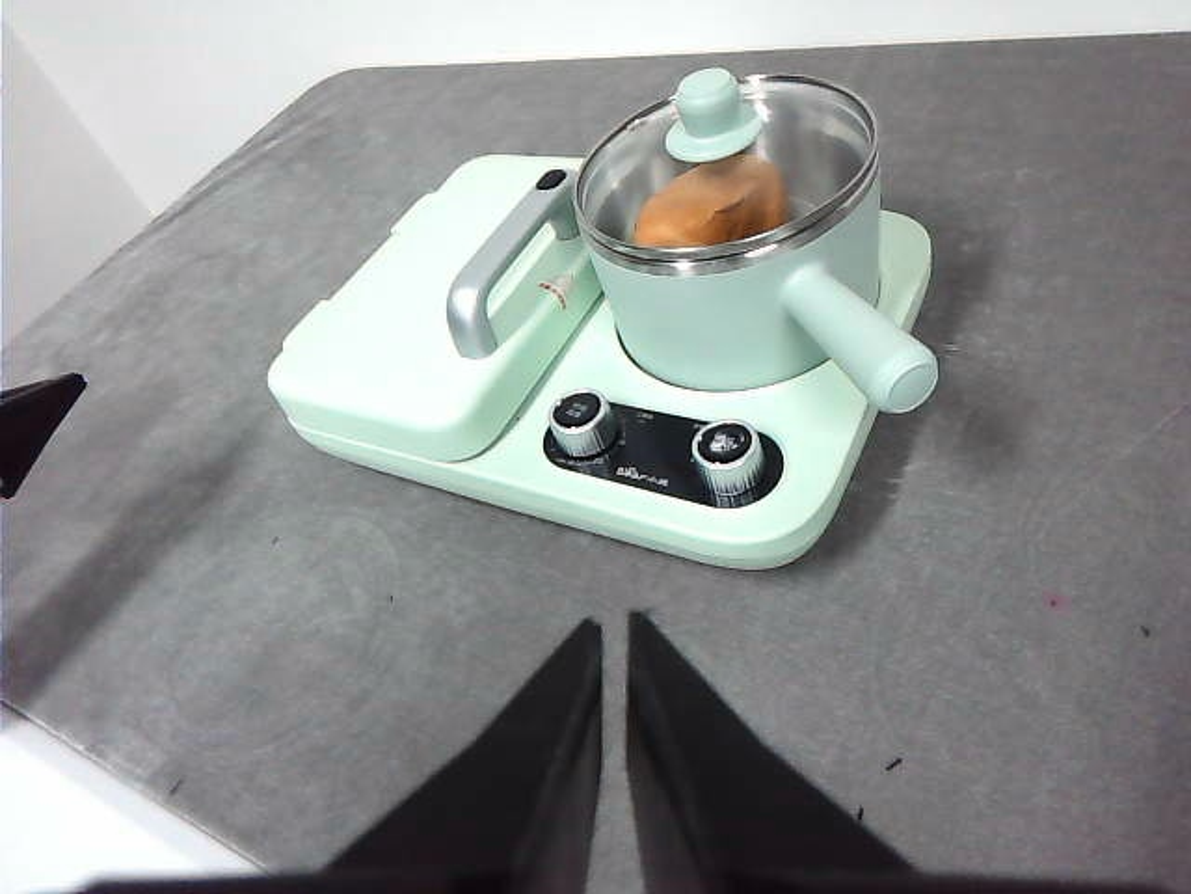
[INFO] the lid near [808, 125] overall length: 6.1 inches
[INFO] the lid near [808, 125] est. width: 3.5 inches
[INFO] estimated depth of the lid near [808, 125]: 17.7 inches
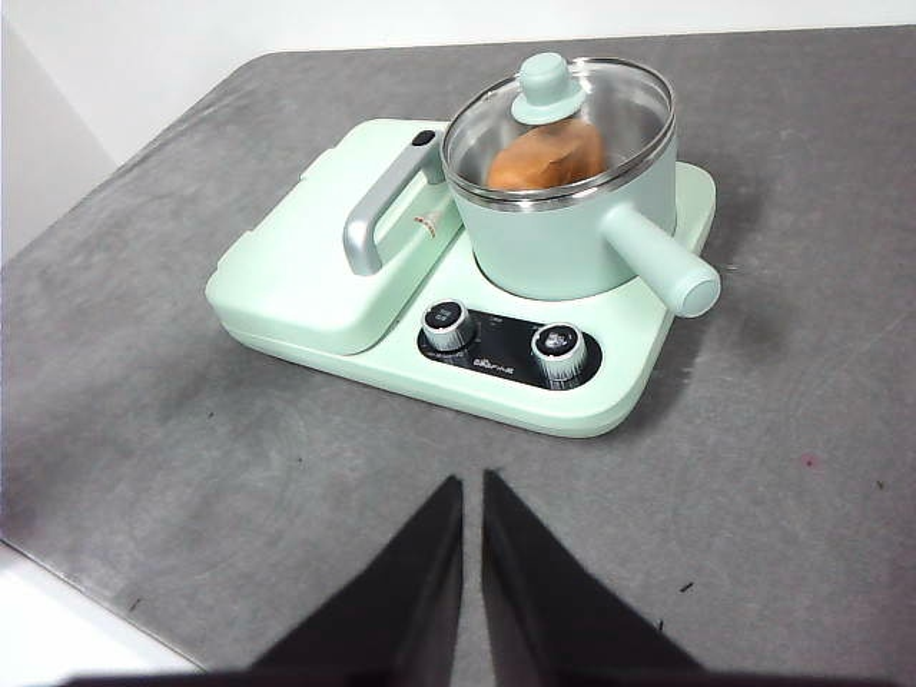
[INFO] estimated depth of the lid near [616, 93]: 17.7 inches
